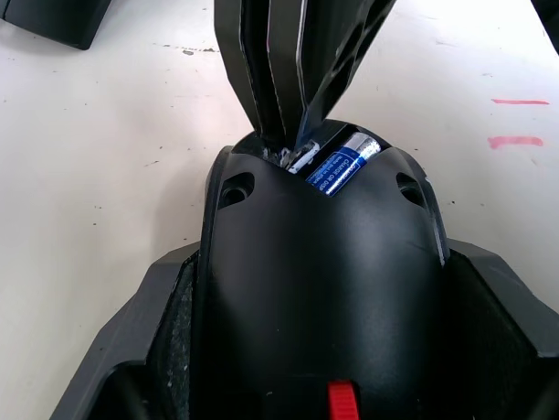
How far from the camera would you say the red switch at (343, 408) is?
61 mm
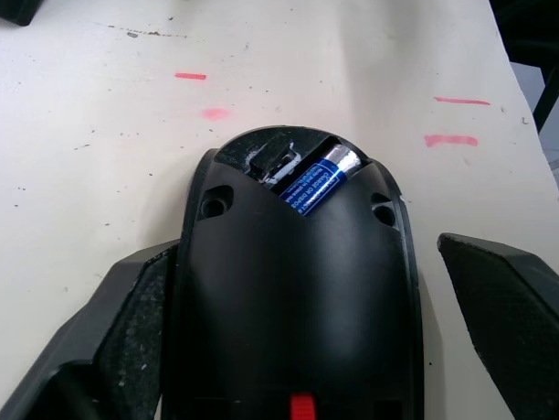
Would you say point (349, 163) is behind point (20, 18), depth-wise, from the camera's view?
no
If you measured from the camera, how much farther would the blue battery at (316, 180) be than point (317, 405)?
24 mm
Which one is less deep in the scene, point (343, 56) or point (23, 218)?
point (23, 218)
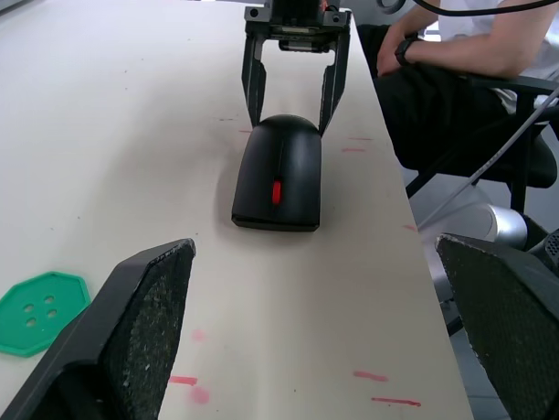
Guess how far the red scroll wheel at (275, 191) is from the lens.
237 mm
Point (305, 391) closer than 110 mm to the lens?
no
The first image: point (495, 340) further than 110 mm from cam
no
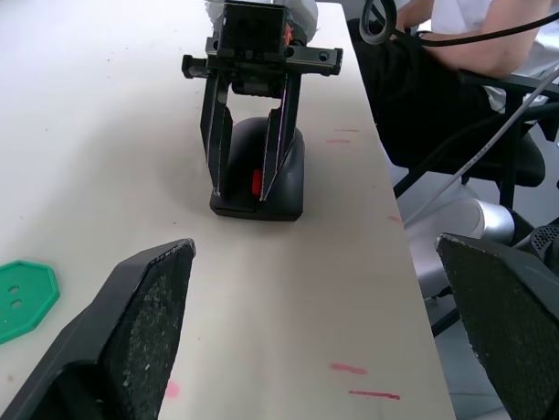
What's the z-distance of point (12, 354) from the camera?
162 mm
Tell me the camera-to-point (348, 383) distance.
156 mm
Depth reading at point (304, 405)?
149 mm
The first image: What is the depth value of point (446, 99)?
135 mm
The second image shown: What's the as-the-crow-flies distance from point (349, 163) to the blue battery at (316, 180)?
13 mm
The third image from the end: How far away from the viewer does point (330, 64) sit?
146 mm
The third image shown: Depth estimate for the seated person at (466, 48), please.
822 mm
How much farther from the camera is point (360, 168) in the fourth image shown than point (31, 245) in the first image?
173 mm
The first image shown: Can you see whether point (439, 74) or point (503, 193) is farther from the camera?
point (439, 74)
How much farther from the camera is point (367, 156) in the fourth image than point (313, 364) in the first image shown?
226 mm
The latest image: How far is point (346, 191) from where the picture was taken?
254 mm
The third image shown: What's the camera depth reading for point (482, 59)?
807 mm
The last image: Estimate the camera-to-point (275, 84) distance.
223 mm
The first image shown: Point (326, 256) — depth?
73 mm
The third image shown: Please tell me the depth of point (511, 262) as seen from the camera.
72 mm
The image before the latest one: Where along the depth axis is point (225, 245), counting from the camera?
228 mm
